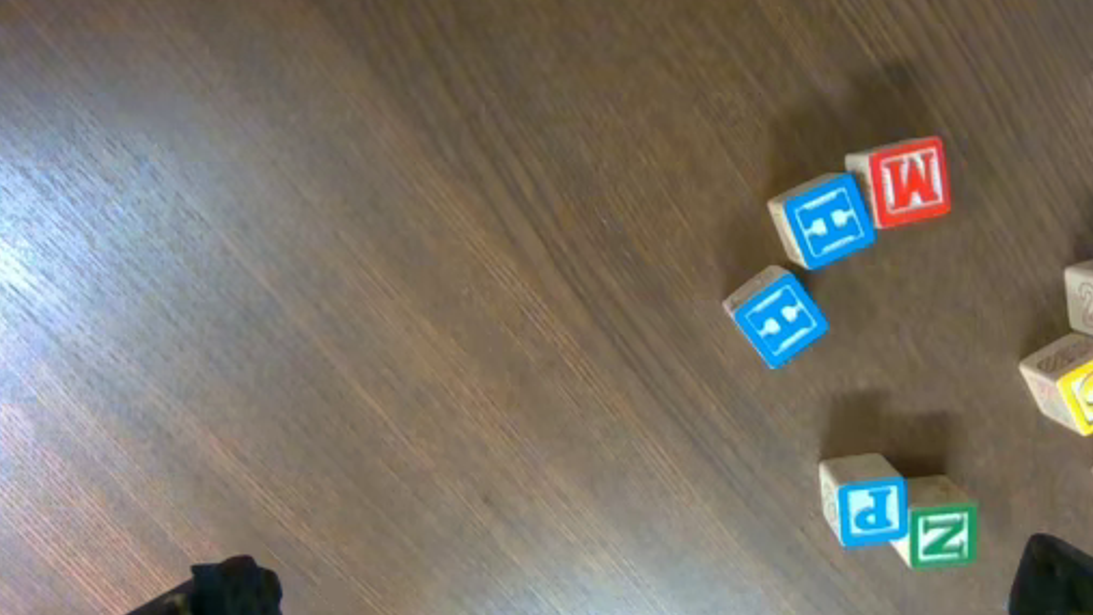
### Is the green-faced cube near (936, 547) skinnier than 10 mm?
nope

### Up or down in the image: which way must the blue-faced cube near (822, 216) move to reach the green-faced cube near (936, 547)?
down

